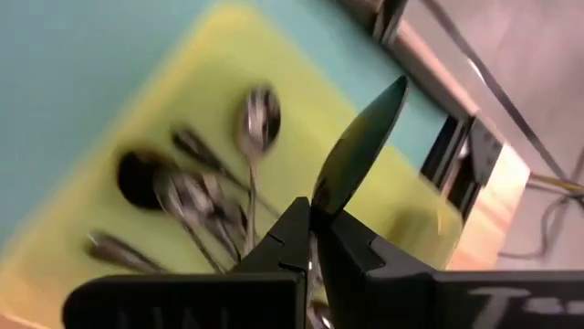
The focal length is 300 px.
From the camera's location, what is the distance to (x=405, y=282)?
0.045 m

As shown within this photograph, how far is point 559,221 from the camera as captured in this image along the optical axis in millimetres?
1871

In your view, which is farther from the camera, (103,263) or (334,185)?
(103,263)

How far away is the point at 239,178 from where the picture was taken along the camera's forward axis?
233mm

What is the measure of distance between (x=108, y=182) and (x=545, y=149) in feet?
8.239

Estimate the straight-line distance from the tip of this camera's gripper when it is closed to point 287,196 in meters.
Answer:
0.142

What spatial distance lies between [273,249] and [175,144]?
0.168 m

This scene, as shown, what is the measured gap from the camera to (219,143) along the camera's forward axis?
226 millimetres

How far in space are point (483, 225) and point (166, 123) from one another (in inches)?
14.03

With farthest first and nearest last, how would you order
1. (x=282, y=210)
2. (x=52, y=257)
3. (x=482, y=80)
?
(x=482, y=80) → (x=282, y=210) → (x=52, y=257)

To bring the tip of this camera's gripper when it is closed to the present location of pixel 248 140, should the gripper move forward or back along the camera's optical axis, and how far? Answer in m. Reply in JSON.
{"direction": "forward", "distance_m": 0.115}

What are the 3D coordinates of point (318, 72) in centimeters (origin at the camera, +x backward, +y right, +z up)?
(-25.4, 2.5, 7.8)

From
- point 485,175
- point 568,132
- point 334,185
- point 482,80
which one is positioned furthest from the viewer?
point 568,132

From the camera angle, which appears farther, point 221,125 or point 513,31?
point 513,31

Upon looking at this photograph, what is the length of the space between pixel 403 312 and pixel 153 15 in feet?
0.759

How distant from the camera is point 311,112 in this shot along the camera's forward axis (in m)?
0.255

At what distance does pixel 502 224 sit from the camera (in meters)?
0.363

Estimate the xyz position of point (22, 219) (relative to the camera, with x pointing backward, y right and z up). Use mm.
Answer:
(-181, -165, -34)

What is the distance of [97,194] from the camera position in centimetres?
19.5

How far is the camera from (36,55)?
7.05 inches

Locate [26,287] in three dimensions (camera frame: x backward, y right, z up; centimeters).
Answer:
(-18.2, -16.3, -7.6)

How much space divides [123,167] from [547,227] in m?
2.382

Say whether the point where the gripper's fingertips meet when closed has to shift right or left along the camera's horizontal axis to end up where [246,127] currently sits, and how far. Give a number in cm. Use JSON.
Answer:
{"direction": "left", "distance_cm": 4.2}

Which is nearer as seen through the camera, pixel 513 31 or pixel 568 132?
pixel 513 31

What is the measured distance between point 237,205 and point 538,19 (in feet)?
8.035

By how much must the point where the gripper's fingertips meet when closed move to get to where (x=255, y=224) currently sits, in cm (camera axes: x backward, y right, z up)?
(-12.8, -3.8, -2.9)

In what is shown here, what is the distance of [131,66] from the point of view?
7.89 inches
